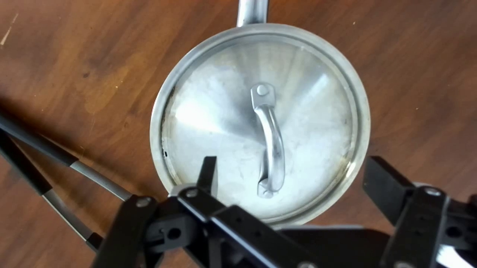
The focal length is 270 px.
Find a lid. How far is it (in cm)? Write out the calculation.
Pixel: (219, 148)
Endpoints: (173, 68), (348, 187)
Size in the image = √((348 − 173)² + (187 − 68)²) = 212 px
True size ≈ 18.5 cm
Depth = focal length × true size / size in the image = 270 × 18.5 / 212 = 23.6 cm
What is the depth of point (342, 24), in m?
0.29
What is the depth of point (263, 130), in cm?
22.4
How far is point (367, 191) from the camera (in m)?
0.16
